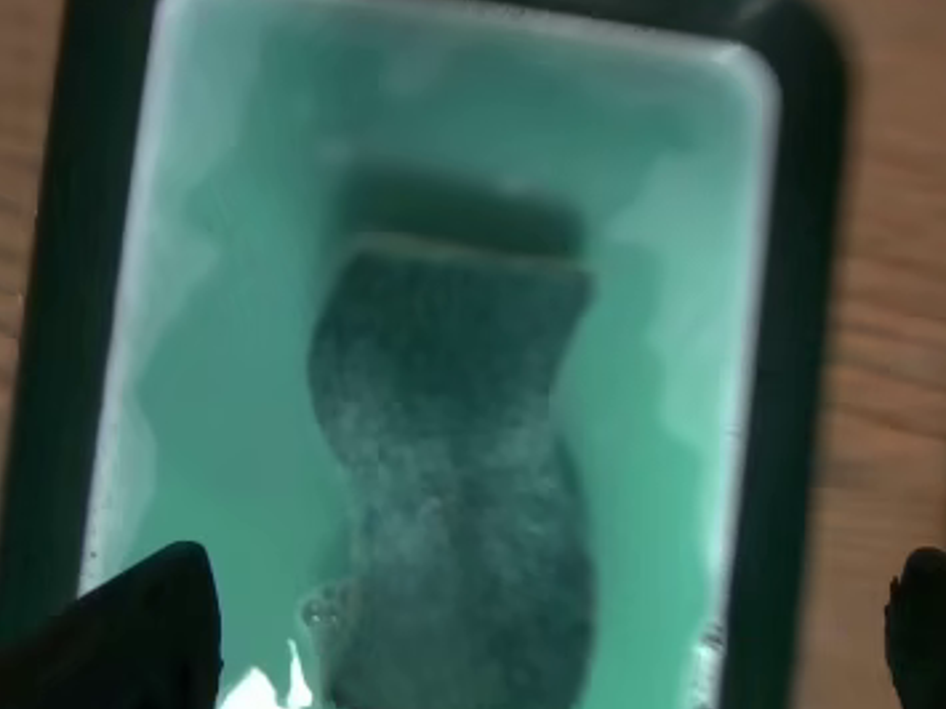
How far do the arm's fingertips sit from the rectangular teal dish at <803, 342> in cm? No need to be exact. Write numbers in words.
Seventeen centimetres
